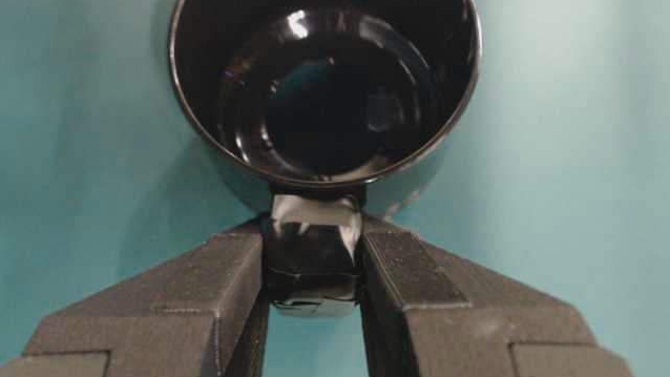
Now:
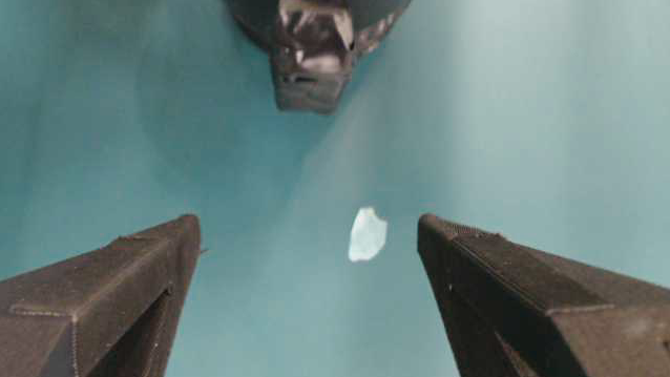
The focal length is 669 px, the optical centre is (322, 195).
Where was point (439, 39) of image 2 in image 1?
[469, 190]
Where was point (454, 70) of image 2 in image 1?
[489, 228]
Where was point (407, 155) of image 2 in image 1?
hidden
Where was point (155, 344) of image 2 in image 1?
on the gripper
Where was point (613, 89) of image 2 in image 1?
out of view
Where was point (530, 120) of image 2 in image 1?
[586, 284]
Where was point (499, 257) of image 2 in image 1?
on the gripper
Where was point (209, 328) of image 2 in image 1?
out of view
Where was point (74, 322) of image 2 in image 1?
on the gripper
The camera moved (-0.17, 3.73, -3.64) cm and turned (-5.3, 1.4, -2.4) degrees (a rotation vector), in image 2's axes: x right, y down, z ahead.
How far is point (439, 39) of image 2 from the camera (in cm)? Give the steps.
Match in image 1: (469, 190)
Lens distortion: small
Without the rotation = (469, 190) rotated by (5.3, -1.4, 2.4) degrees = (454, 134)
Disparity in y = 134 - 39 = 95 px
Pixels from centre = 134 - 195 = -61 px
Depth = (focal length * move down - pixels from centre * move ahead) / disparity = (669 * 3.73 - (-61) * (-3.64)) / 95 = (2495.37 - 222.04) / 95 = 2273.33 / 95 = 23.9 cm
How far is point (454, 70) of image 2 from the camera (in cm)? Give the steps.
Match in image 1: (489, 228)
Lens distortion: small
Without the rotation = (489, 228) rotated by (5.3, -1.4, 2.4) degrees = (471, 173)
Disparity in y = 173 - 70 = 103 px
Pixels from centre = 173 - 195 = -22 px
Depth = (focal length * move down - pixels from centre * move ahead) / disparity = (669 * 3.73 - (-22) * (-3.64)) / 103 = (2495.37 - 80.08) / 103 = 2415.29 / 103 = 23.4 cm
